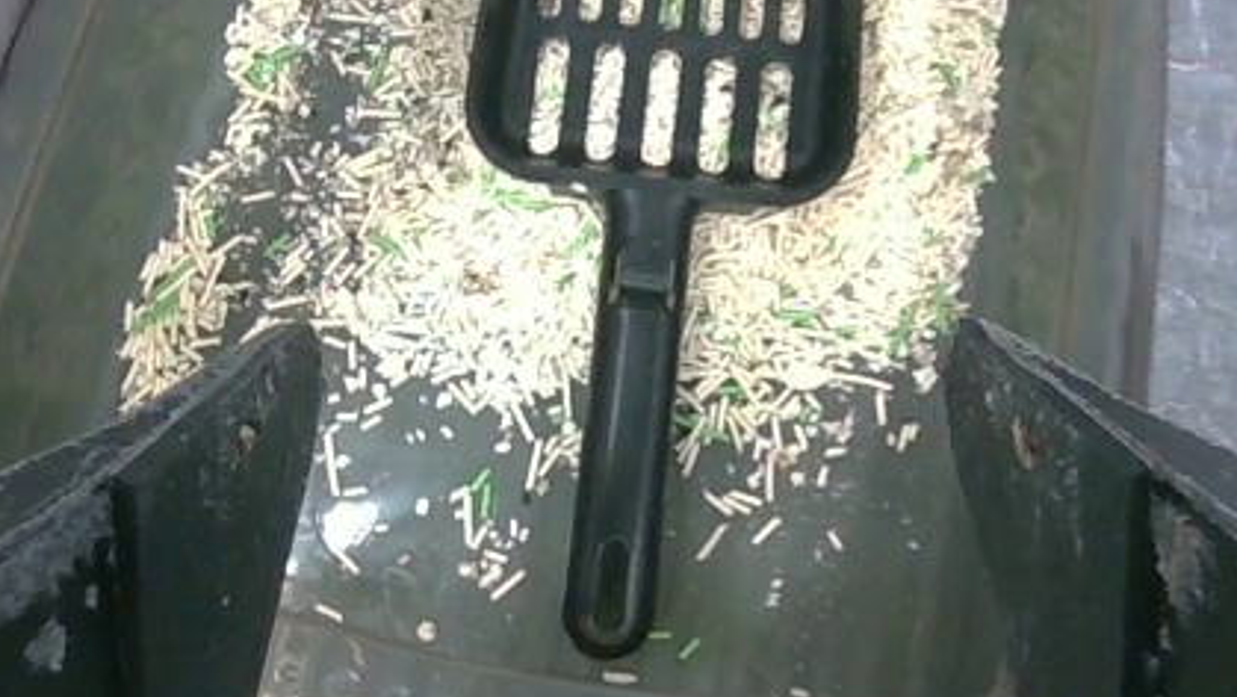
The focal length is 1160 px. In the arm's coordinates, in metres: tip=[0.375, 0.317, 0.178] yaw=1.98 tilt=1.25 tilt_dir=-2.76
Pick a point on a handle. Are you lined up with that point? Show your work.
Handle: pixel (609, 603)
Where the gripper would land if it went straight down: (598, 494)
Offset right in the image ≈ 0.002 m
Offset up in the image ≈ -0.025 m
Image right, in the arm's axes = (cos(yaw), sin(yaw)) = (cos(1.98), sin(1.98)) = (-0.398, 0.917)
Image up, in the arm's axes = (-sin(yaw), cos(yaw)) = (-0.917, -0.398)
Move = offset right · image right + offset up · image up = 0.002 · (-0.398, 0.917) + (-0.025) · (-0.917, -0.398) = (0.022, 0.012) m
New position = tip + move = (0.375, 0.317) + (0.022, 0.012) = (0.397, 0.329) m
Distance to move = √(0.022² + 0.012²) = 0.025 m
Lined up (within 0.02 m)? 0.025 ≥ 0.02, so no
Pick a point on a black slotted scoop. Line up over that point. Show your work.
Black slotted scoop: pixel (668, 28)
Where the gripper would land if it went straight down: (598, 494)
Offset right in the image ≈ 0.021 m
Offset up in the image ≈ 0.133 m
Image right, in the arm's axes = (cos(yaw), sin(yaw)) = (cos(1.98), sin(1.98)) = (-0.398, 0.917)
Image up, in the arm's axes = (-sin(yaw), cos(yaw)) = (-0.917, -0.398)
Move = offset right · image right + offset up · image up = 0.021 · (-0.398, 0.917) + 0.133 · (-0.917, -0.398) = (-0.130, -0.034) m
New position = tip + move = (0.375, 0.317) + (-0.130, -0.034) = (0.245, 0.283) m
Distance to move = √((-0.130)² + (-0.034)²) = 0.134 m
Lined up before the move (within 0.02 m)? 0.134 ≥ 0.02, so no
